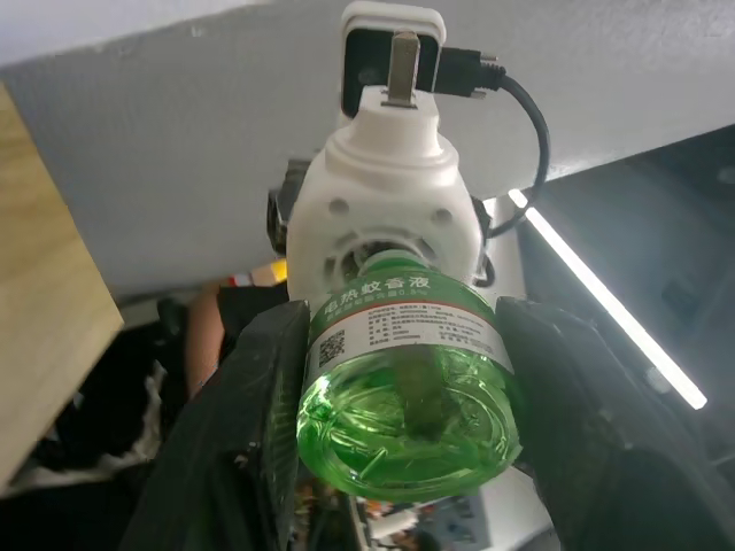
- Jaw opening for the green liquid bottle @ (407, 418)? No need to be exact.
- Looks like 4 centimeters.
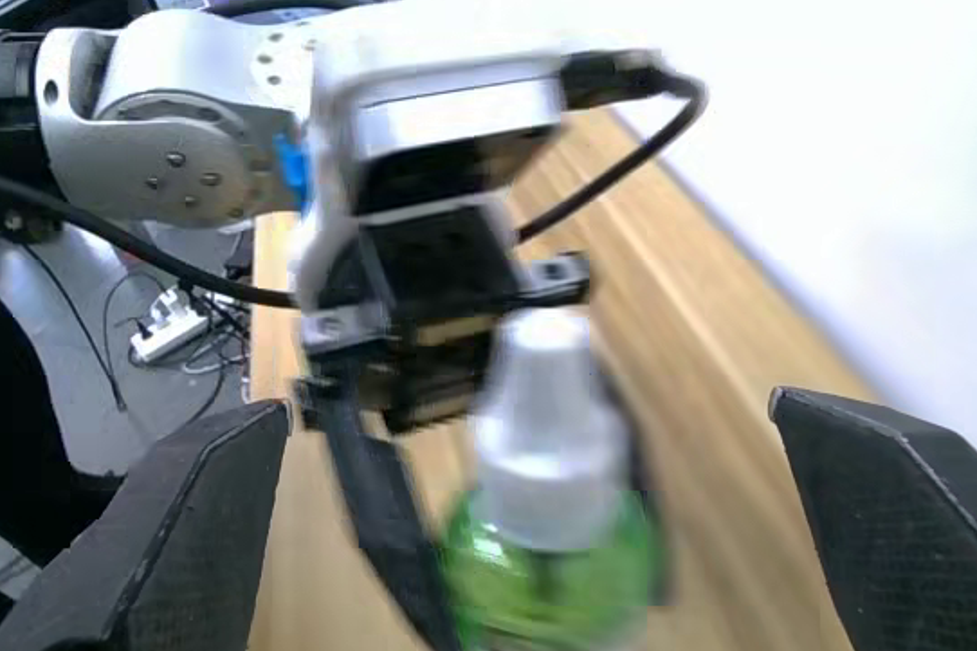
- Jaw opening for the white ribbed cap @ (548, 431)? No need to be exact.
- Looks like 3 centimeters.
